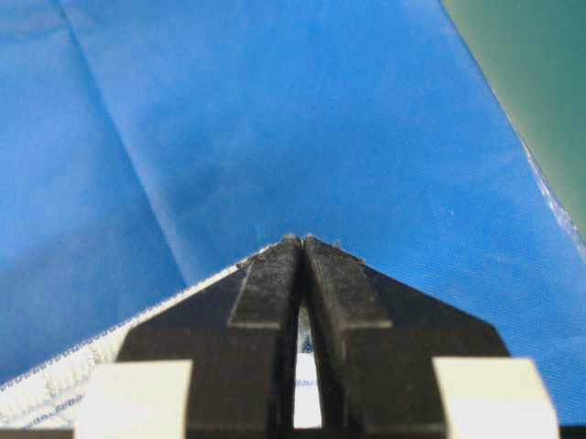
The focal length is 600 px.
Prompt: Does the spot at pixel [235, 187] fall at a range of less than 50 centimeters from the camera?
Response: Yes

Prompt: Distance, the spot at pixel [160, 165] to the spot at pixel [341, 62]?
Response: Looks like 10.5 centimeters.

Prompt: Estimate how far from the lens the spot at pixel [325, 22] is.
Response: Looks like 30.9 centimeters.

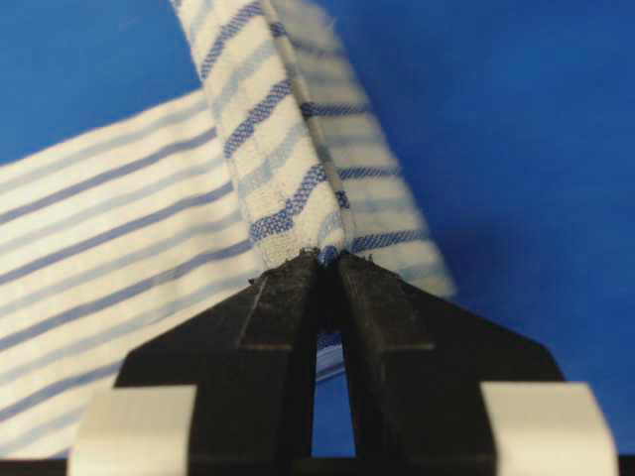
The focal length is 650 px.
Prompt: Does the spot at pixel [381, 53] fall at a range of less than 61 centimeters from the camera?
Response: Yes

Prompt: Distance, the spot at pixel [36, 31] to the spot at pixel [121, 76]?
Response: Looks like 5.1 centimeters.

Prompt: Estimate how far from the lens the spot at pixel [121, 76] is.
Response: Looks like 27.1 centimeters.

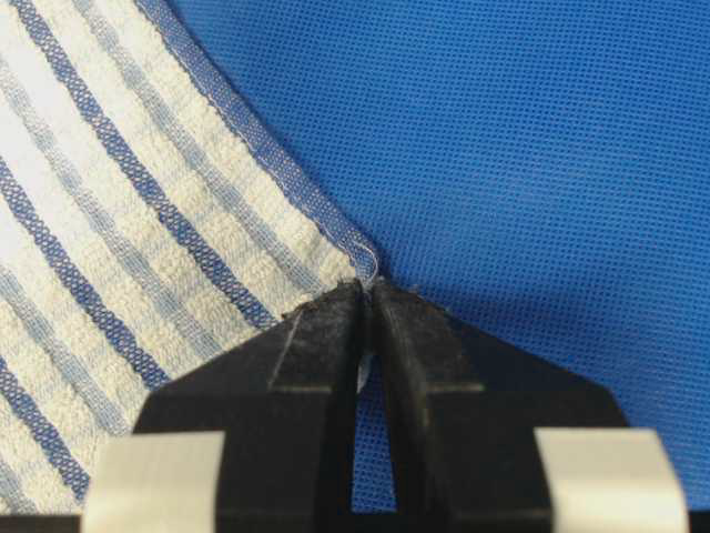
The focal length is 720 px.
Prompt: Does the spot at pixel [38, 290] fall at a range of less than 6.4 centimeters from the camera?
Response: No

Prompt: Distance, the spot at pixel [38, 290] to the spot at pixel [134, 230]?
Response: Looks like 2.5 centimeters.

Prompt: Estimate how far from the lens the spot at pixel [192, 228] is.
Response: Looks like 15.7 centimeters.

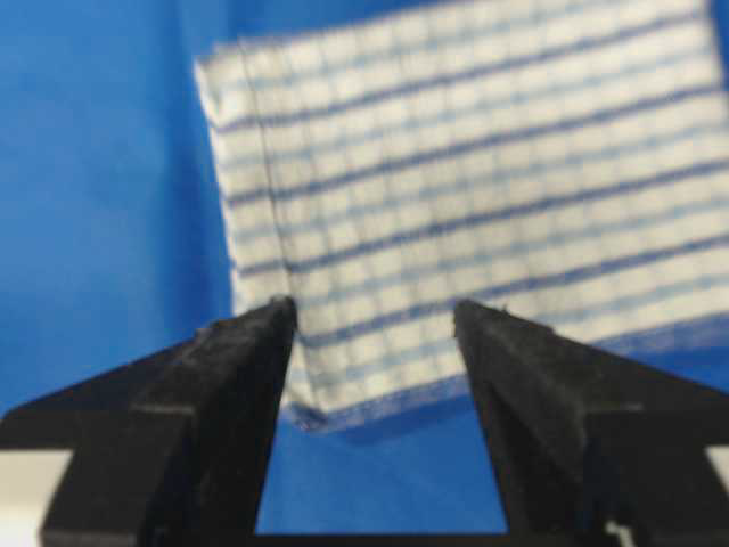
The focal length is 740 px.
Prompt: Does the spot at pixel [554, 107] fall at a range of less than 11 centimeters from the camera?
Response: No

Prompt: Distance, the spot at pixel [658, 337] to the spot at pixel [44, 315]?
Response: Looks like 21.7 centimeters.

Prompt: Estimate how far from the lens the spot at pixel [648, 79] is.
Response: Looks like 26.7 centimeters.

